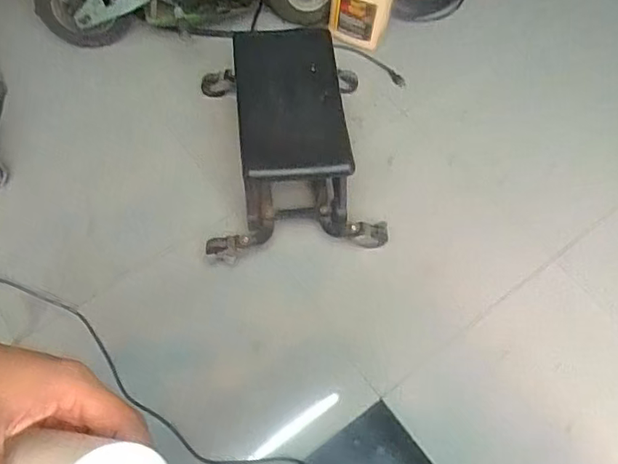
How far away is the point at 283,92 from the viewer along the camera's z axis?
138.0cm

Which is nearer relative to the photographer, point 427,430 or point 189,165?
point 427,430

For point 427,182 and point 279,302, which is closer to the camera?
point 279,302

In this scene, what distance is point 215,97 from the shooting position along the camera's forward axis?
1513 millimetres

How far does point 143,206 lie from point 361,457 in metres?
0.863

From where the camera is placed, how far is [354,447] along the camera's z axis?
1239mm

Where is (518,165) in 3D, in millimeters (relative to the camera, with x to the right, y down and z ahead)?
(600, -190, 1613)

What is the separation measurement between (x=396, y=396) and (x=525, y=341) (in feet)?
1.118

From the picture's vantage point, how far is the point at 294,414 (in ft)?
4.136

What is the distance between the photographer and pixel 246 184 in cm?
144.8

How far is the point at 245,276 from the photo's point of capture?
1364 mm

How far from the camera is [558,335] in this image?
133.0 centimetres

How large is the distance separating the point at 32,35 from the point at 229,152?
601mm

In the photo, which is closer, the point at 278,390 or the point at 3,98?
the point at 278,390

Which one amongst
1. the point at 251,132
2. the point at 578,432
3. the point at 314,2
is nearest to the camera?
the point at 578,432

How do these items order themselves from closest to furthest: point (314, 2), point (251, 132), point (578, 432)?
1. point (578, 432)
2. point (251, 132)
3. point (314, 2)

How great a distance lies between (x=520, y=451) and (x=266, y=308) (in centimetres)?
64.9

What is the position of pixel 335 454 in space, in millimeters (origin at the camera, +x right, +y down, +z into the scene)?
(58, 485, 1231)

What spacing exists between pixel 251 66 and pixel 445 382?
2.930ft

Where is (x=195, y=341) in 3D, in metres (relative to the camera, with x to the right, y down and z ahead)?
(-0.271, 0.263, 1.353)

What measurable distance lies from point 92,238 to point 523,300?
3.758 ft

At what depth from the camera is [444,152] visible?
1.596 meters

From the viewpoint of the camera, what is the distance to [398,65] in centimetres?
163.9
